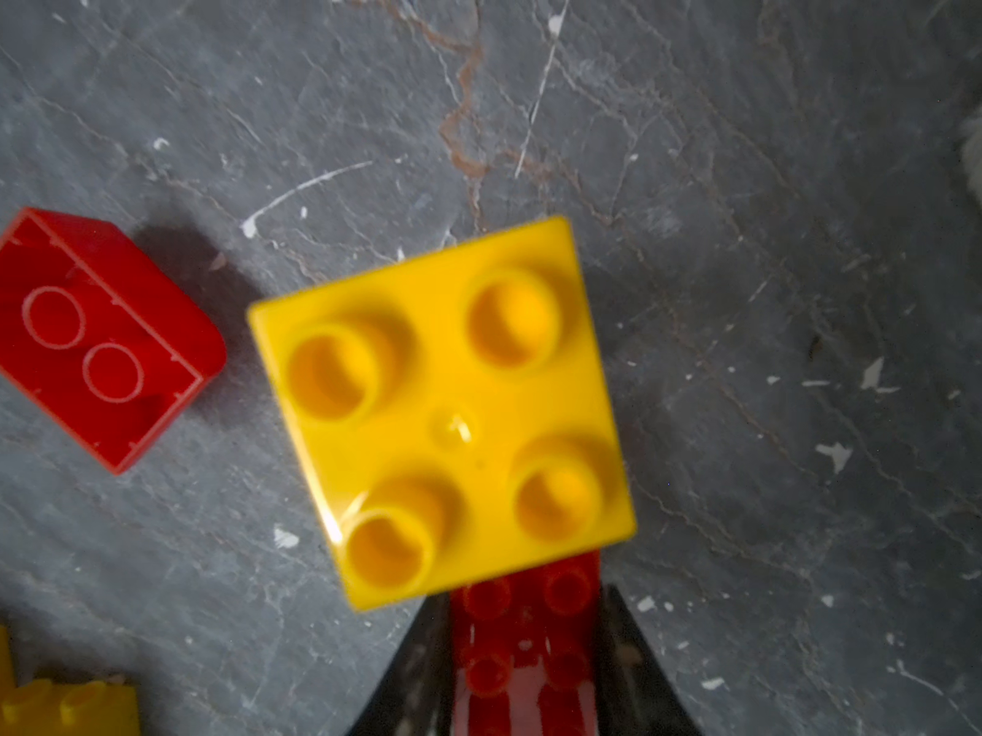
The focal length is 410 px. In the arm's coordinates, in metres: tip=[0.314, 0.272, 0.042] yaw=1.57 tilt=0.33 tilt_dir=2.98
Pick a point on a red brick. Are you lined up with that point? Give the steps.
Red brick: at (525, 638)
Going straight down, the gripper lands at: (533, 603)
Offset right in the image ≈ -0.002 m
Offset up in the image ≈ 0.003 m
Image right, in the arm's axes = (cos(yaw), sin(yaw)) = (cos(1.57), sin(1.57)) = (0.001, 1.000)
Image up, in the arm's axes = (-sin(yaw), cos(yaw)) = (-1.000, 0.001)
Move = offset right * image right + offset up * image up = -0.002 * (0.001, 1.000) + 0.003 * (-1.000, 0.001) = (-0.003, -0.002) m
New position = tip + move = (0.314, 0.272) + (-0.003, -0.002) = (0.311, 0.270) m
Length of the move = sqrt((-0.003)^2 + (-0.002)^2) = 0.004 m
Lined up (within 0.02 m)? 0.004 < 0.02, so yes
